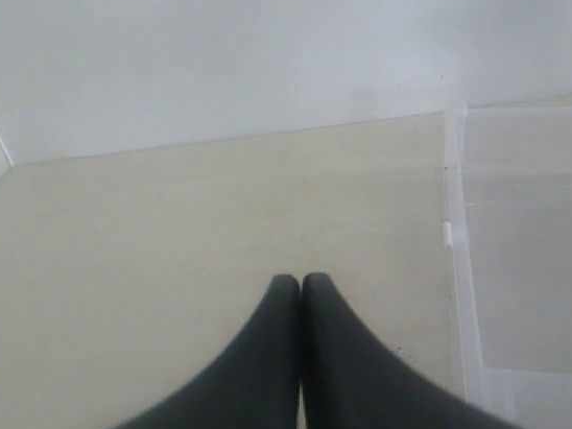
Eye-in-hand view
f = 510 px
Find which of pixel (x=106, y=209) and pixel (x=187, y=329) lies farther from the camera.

pixel (x=106, y=209)

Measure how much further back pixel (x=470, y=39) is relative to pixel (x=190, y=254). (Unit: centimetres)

9.7 cm

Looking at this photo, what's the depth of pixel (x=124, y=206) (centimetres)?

52.0 cm

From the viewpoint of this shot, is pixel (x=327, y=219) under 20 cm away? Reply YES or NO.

NO

